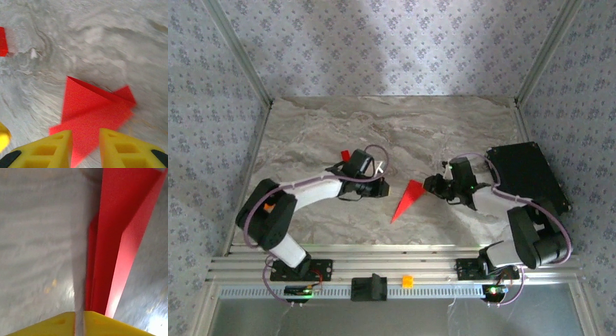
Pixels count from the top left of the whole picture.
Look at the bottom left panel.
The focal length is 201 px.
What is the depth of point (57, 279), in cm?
14.7
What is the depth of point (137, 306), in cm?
20.5
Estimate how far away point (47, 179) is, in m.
0.136
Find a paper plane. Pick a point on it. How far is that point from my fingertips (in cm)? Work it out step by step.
Where the fingertips would meet: at (78, 322), depth ≈ 9.3 cm
Paper plane: at (125, 221), depth ≈ 15.7 cm
Ahead = object depth - fingertip depth = 15.7 - 9.3 = 6.4 cm
Right of the fingertips ≈ 3.7 cm
Down from the fingertips ≈ -5.5 cm
Distance = √(ahead² + right² + down²) = √(6.4² + 3.7² + (-5.5)²) = 9.2 cm
